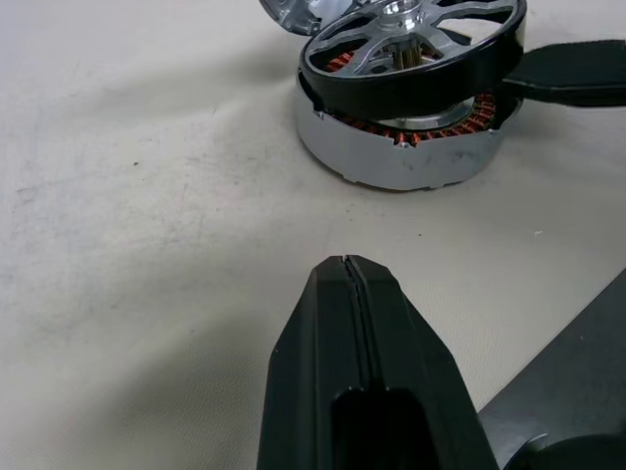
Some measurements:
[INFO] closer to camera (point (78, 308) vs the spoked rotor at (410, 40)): point (78, 308)
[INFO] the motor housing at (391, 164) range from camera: 14.6 centimeters
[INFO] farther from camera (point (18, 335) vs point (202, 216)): point (202, 216)
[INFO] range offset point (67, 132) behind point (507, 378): 6.9 centimeters
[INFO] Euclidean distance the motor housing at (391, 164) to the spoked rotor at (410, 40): 5.2 centimeters
